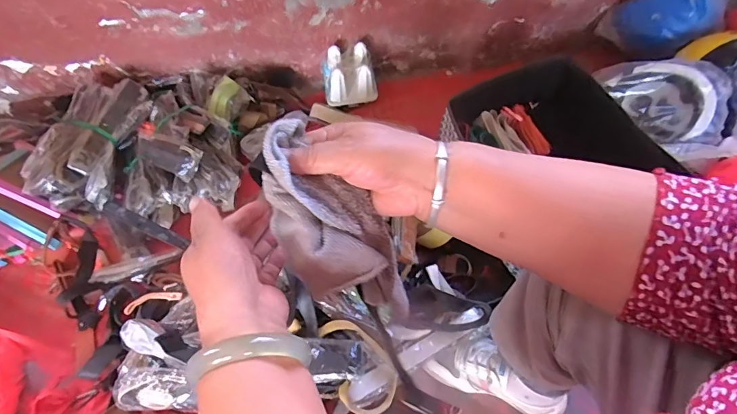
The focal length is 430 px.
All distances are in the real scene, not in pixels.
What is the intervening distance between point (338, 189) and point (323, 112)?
0.740 metres

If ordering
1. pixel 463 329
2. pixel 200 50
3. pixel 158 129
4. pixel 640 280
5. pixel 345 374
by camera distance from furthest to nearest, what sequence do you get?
pixel 200 50, pixel 158 129, pixel 463 329, pixel 345 374, pixel 640 280

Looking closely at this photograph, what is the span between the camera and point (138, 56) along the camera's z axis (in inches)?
38.58

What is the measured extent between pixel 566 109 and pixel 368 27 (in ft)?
1.568

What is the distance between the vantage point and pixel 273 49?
3.383 feet

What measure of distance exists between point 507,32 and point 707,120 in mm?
467

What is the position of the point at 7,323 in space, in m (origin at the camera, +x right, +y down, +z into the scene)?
(-0.674, 0.217, 0.782)

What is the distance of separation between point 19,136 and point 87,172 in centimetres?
26.5

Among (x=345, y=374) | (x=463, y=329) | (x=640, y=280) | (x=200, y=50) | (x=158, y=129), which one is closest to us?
(x=640, y=280)

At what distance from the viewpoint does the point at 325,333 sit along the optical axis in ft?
2.175

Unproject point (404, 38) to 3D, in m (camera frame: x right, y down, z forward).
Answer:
(0.087, -0.416, 1.075)

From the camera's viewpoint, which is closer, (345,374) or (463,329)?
(345,374)

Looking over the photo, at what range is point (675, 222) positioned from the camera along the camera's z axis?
286 mm

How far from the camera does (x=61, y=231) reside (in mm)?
797

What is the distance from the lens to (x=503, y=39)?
43.78 inches

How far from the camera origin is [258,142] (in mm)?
973

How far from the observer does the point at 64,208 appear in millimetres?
792

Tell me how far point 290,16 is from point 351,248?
0.814 m

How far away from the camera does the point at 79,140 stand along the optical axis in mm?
818

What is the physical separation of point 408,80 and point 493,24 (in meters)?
0.244

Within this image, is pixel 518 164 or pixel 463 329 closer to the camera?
pixel 518 164

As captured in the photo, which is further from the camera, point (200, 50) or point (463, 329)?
point (200, 50)

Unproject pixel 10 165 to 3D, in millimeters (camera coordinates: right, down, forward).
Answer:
(-702, -82, 821)
